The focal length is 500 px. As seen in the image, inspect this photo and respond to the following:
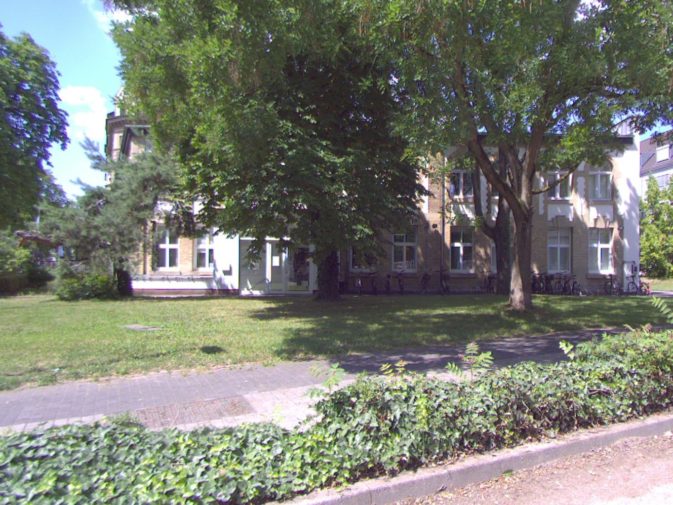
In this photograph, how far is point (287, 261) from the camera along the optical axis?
83.0 ft

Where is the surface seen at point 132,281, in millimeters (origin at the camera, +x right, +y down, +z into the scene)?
(-9120, 1288, 23670)

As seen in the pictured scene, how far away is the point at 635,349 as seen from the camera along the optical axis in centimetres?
452

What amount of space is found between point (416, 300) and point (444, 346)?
295 inches

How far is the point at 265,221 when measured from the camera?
11.3 metres

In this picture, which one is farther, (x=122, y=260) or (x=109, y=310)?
(x=122, y=260)

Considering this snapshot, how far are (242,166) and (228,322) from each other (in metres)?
3.44

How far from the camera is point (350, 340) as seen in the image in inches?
317

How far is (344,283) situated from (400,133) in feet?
64.9

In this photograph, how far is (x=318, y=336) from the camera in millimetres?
8430

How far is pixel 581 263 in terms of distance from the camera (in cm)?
2417

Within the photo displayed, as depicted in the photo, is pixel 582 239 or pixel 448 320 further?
pixel 582 239

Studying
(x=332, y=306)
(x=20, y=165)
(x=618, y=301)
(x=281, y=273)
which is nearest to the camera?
(x=332, y=306)

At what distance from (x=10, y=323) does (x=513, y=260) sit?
11.2 meters

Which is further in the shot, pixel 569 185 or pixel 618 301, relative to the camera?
pixel 569 185

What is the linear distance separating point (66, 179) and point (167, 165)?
12.3 feet

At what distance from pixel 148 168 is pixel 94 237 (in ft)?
12.4

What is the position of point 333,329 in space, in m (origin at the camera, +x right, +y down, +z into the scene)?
(-0.03, 1.36, 9.20)

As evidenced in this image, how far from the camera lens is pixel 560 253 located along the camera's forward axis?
25.0 meters

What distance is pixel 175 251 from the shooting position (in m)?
25.6

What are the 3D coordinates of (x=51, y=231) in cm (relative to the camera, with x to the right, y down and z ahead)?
(-941, -66, 1774)

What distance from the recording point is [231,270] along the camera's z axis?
23.2 metres

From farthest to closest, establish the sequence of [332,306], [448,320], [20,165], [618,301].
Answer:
[20,165] > [618,301] > [332,306] > [448,320]
